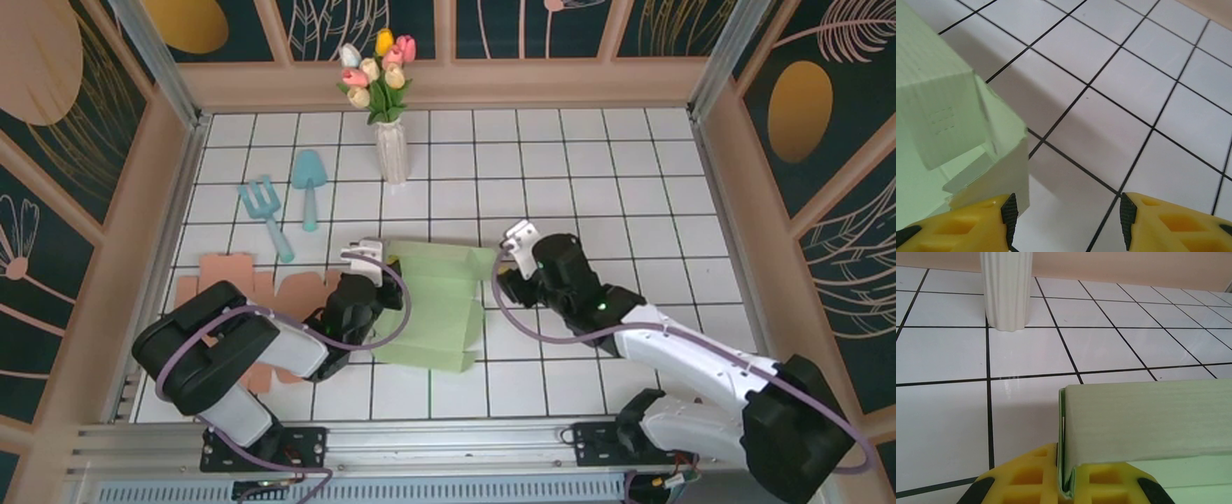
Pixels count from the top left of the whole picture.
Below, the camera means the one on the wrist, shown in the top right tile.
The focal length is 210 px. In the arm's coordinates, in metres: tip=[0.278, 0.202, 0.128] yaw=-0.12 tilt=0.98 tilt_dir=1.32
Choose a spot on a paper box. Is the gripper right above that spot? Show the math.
Paper box: pixel (933, 105)
Spot straight below the gripper: (1046, 224)
Error right in the picture ≈ -0.067 m
Error up in the picture ≈ 0.043 m
Picture right, in the arm's axes = (cos(yaw), sin(yaw)) = (cos(-0.12), sin(-0.12)) = (0.993, -0.120)
Picture up, in the arm's axes = (-sin(yaw), cos(yaw)) = (0.120, 0.993)
Move = error right * picture right + error up * picture up = -0.067 * (0.993, -0.120) + 0.043 * (0.120, 0.993) = (-0.061, 0.051) m
Goal = tip + move = (0.278, 0.202) + (-0.061, 0.051) = (0.217, 0.253) m
Length of the move = sqrt((-0.061)^2 + 0.051^2) = 0.080 m
Lined up (within 0.02 m)? 0.080 >= 0.02, so no
